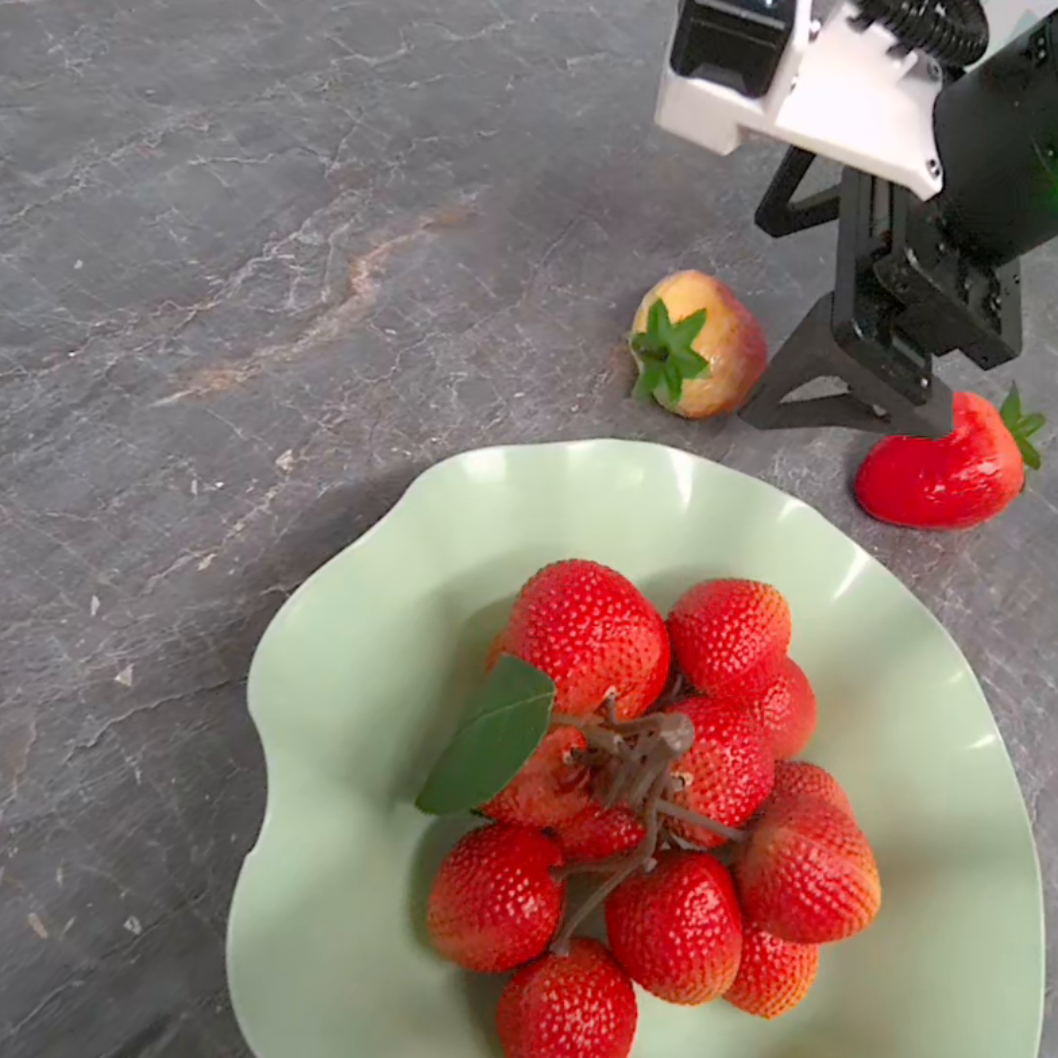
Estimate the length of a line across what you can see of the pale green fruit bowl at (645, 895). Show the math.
Physical size ≈ 22.1 cm
Opposite edges: (230, 909), (1040, 882)
Size in pixels = √((1040 - 230)² + (909 - 882)²) = 810 px
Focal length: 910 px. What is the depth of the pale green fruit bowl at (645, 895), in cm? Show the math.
Distance from the camera = focal length · physical size / size in pixels = 910 · 22.1 / 810 = 24.8 cm
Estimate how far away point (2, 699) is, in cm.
25.5
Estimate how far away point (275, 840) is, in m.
0.20
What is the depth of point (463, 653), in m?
0.28
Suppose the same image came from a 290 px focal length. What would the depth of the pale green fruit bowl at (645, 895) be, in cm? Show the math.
Distance from the camera = focal length · physical size / size in pixels = 290 · 22.1 / 810 = 7.9 cm
